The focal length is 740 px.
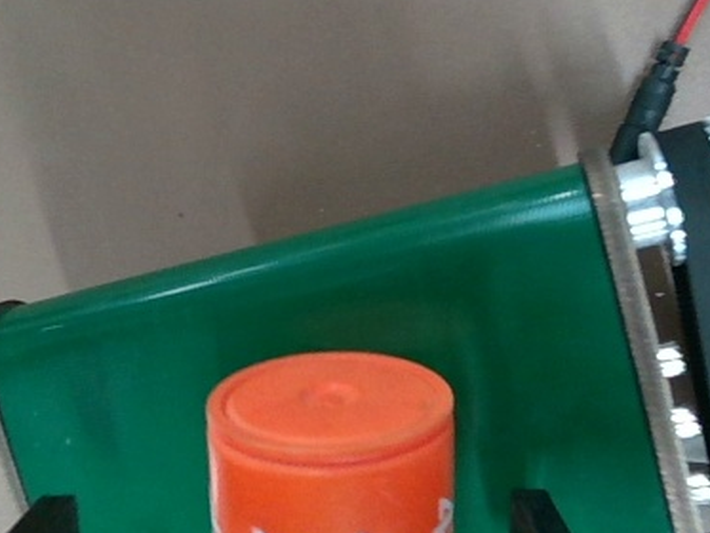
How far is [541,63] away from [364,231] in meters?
0.082

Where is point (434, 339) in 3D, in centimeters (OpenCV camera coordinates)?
(1.7, 1.6, 15.9)

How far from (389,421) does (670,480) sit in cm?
6.1

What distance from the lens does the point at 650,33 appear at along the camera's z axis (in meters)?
0.196

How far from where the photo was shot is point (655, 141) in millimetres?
145

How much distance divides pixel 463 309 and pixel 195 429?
0.232ft

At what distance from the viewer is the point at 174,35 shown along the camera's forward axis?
0.743 feet

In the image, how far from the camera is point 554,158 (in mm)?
209

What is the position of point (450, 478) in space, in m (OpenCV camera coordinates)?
(0.018, 0.040, 0.142)

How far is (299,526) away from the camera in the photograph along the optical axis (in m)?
0.129

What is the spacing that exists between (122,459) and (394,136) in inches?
4.55

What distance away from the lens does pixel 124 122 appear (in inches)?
9.32

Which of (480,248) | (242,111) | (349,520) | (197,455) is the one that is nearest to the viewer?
(349,520)

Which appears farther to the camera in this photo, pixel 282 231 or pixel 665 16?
pixel 282 231

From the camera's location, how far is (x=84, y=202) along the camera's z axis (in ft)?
0.809

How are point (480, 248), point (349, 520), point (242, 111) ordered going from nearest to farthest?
point (349, 520), point (480, 248), point (242, 111)

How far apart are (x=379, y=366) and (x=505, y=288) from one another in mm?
31

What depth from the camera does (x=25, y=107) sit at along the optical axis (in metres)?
0.244

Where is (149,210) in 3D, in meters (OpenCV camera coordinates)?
(-0.068, -0.019, 0.242)

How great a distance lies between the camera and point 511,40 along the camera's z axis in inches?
8.04

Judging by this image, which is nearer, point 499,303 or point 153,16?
point 499,303

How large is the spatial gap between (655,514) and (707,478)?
15 millimetres
